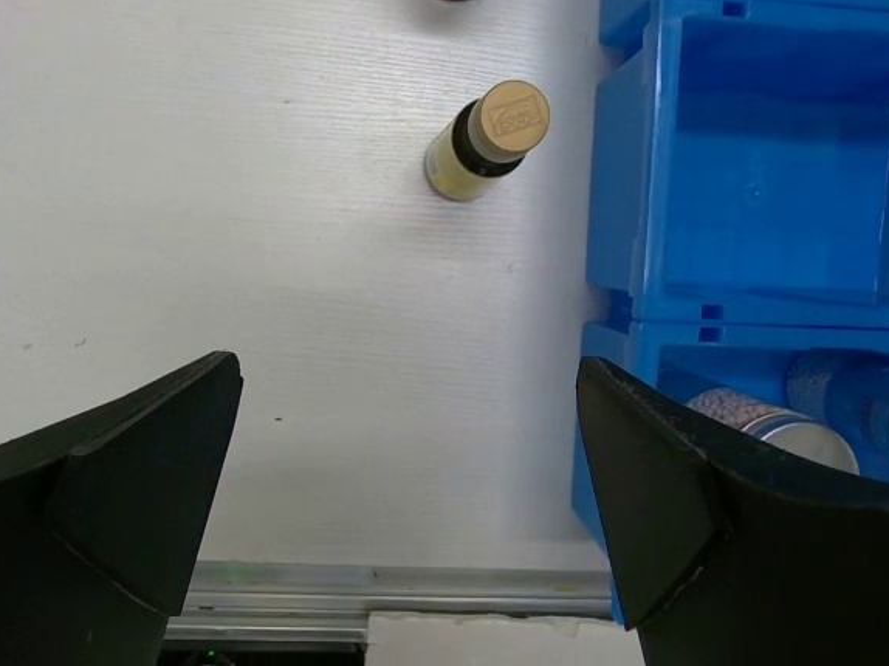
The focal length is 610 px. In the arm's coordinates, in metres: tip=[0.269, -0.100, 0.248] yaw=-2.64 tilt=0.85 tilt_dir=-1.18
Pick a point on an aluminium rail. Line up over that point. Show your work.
Aluminium rail: at (392, 589)
Where the gripper would land: (371, 309)
Gap right in the image ~ 0.014 m
Gap up in the image ~ -0.188 m
Image right, in the arm's axes = (cos(yaw), sin(yaw)) = (cos(-2.64), sin(-2.64)) = (-0.877, -0.481)
Image up, in the arm's axes = (-sin(yaw), cos(yaw)) = (0.481, -0.877)
Move = gap right * image right + gap up * image up = 0.014 * (-0.877, -0.481) + (-0.188) * (0.481, -0.877) = (-0.103, 0.158) m
Goal = tip + move = (0.269, -0.100) + (-0.103, 0.158) = (0.166, 0.058) m
Length of the move = sqrt((-0.103)**2 + 0.158**2) = 0.189 m
Lined up to begin with (within 0.02 m)? 0.189 >= 0.02, so no
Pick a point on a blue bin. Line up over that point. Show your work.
Blue bin: at (764, 155)
Where the gripper would land: (371, 309)
Gap right in the image ~ 0.256 m
Gap up in the image ~ 0.101 m
Image right, in the arm's axes = (cos(yaw), sin(yaw)) = (cos(-2.64), sin(-2.64)) = (-0.877, -0.481)
Image up, in the arm's axes = (-sin(yaw), cos(yaw)) = (0.481, -0.877)
Move = gap right * image right + gap up * image up = 0.256 * (-0.877, -0.481) + 0.101 * (0.481, -0.877) = (-0.176, -0.212) m
Goal = tip + move = (0.269, -0.100) + (-0.176, -0.212) = (0.093, -0.312) m
Length of the move = sqrt((-0.176)**2 + (-0.212)**2) = 0.276 m
Lined up to begin with (within 0.02 m)? 0.276 >= 0.02, so no
